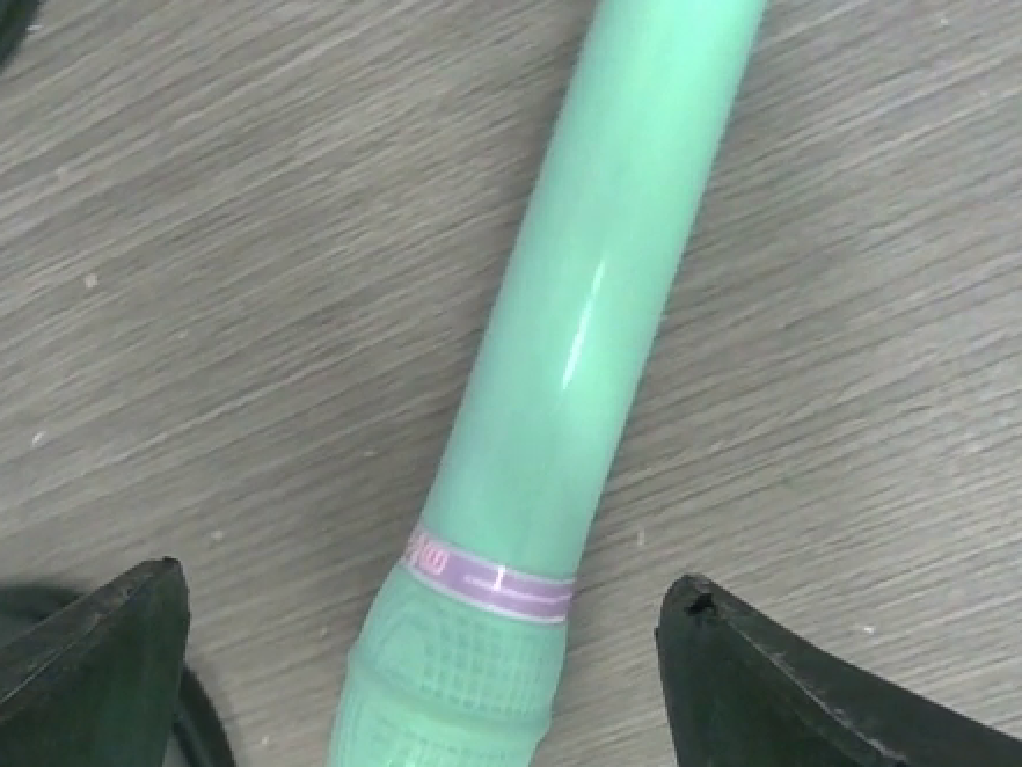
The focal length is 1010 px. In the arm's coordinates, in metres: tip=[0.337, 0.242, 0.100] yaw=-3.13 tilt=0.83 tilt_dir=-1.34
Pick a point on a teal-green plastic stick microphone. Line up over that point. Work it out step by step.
Teal-green plastic stick microphone: pixel (455, 659)
Where the gripper would land: (480, 550)
Offset right in the image ≈ -0.004 m
Offset up in the image ≈ -0.021 m
Image right, in the arm's axes = (cos(yaw), sin(yaw)) = (cos(-3.13), sin(-3.13)) = (-1.000, -0.012)
Image up, in the arm's axes = (-sin(yaw), cos(yaw)) = (0.012, -1.000)
Move = offset right × image right + offset up × image up = -0.004 × (-1.000, -0.012) + (-0.021) × (0.012, -1.000) = (0.004, 0.021) m
New position = tip + move = (0.337, 0.242) + (0.004, 0.021) = (0.341, 0.263) m
Length of the move = √(0.004² + 0.021²) = 0.021 m
Lined up before the move (within 0.02 m)? 0.021 ≥ 0.02, so no
